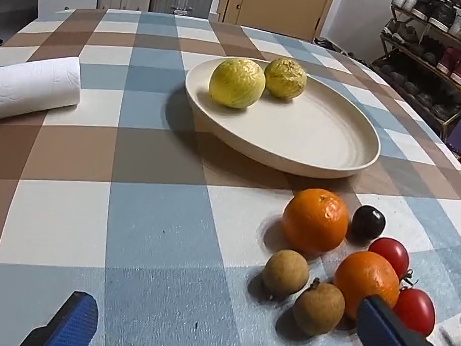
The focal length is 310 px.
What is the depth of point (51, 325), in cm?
8.1
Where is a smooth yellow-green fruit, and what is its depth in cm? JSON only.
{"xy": [238, 80], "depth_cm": 26.0}
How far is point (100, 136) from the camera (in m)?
0.23
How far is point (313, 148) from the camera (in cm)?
28.1
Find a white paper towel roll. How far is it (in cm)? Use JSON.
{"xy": [16, 89], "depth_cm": 19.5}
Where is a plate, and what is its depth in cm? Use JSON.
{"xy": [311, 135], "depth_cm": 29.7}
